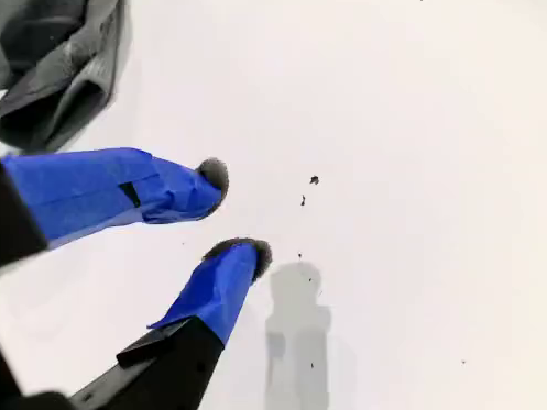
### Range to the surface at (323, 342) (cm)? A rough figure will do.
15 cm.

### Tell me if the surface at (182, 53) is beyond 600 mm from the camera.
No.

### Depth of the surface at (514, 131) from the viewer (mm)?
139 mm.

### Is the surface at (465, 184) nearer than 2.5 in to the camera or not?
No.

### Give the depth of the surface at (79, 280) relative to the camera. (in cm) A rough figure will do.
23 cm.

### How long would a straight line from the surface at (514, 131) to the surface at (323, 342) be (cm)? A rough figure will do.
8 cm.

